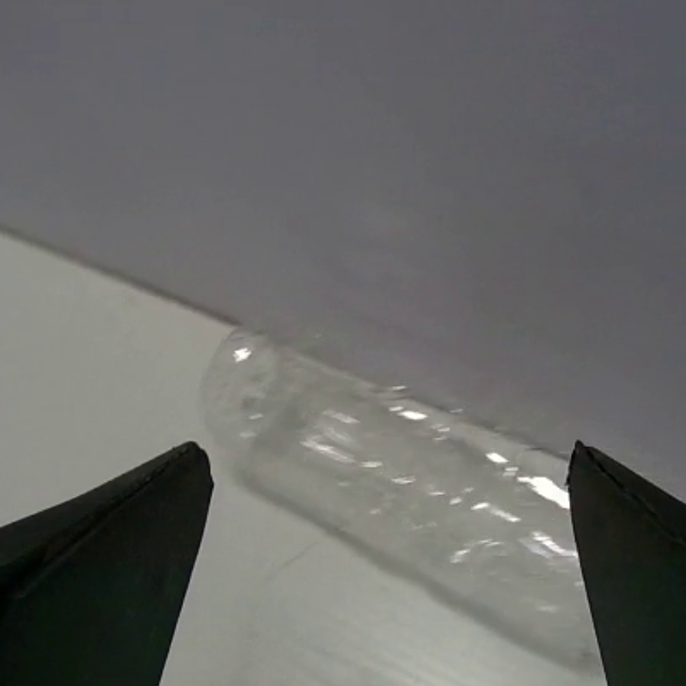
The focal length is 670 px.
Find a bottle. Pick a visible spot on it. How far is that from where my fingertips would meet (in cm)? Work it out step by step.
Where the fingertips would meet: at (387, 463), depth ≈ 14.9 cm
Bottle: at (459, 507), depth ≈ 26.2 cm
Forward = object depth - fingertip depth = 26.2 - 14.9 = 11.3 cm
Right of the fingertips ≈ 2.3 cm
Down from the fingertips ≈ 3.0 cm
Total distance = sqrt(forward^2 + right^2 + down^2) = sqrt(11.3^2 + 2.3^2 + 3.0^2) = 11.9 cm
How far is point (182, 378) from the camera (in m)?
0.315
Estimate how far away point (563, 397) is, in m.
0.242
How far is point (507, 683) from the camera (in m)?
0.224
